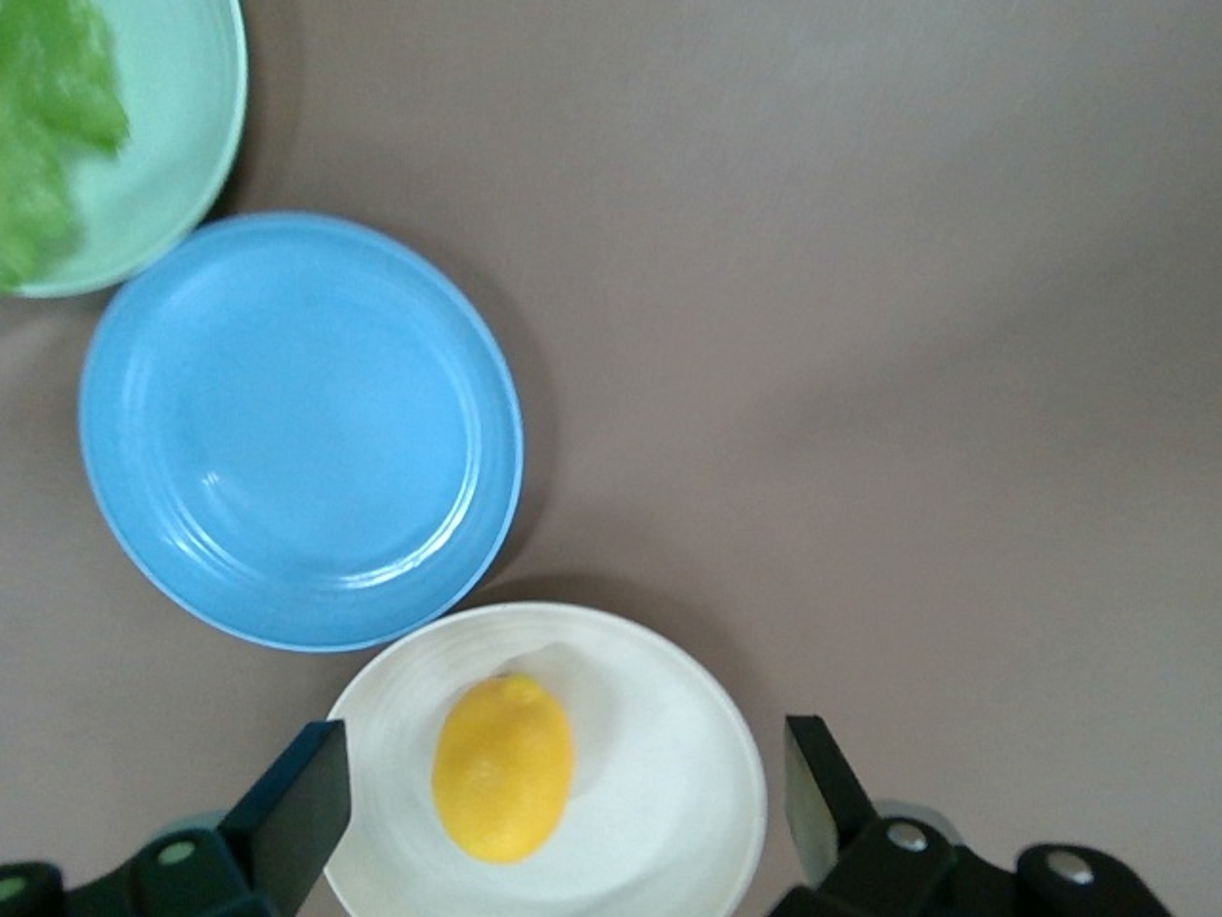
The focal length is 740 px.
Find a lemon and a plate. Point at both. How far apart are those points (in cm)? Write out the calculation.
Lemon: pixel (506, 770), depth ≈ 31.1 cm
Plate: pixel (669, 805), depth ≈ 37.0 cm
Offset in the image plane ≈ 8.4 cm
Depth offset = 37.0 − 31.1 = 5.9 cm
Distance = √(offset in the image plane² + depth offset²) = √(8.4² + 5.9²) = 10.3 cm
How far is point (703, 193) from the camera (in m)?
0.329
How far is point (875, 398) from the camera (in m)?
0.348
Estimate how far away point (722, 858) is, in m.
0.370
